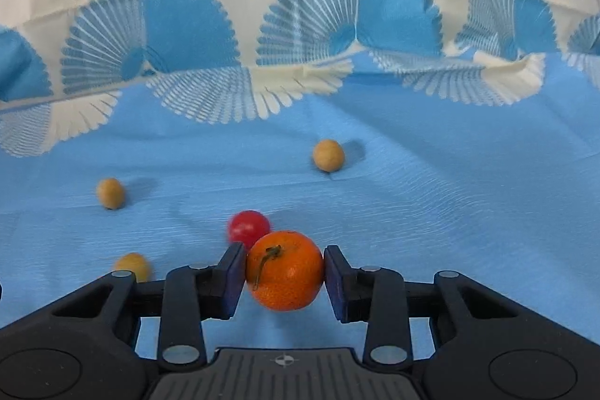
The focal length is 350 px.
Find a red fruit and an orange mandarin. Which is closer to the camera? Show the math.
Red fruit: pixel (248, 226), depth ≈ 23.0 cm
Orange mandarin: pixel (287, 277), depth ≈ 12.5 cm
Compare the depths: 12.5 < 23.0
Answer: orange mandarin
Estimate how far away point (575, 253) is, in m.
0.191
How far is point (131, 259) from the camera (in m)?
0.218
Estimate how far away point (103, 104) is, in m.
0.420
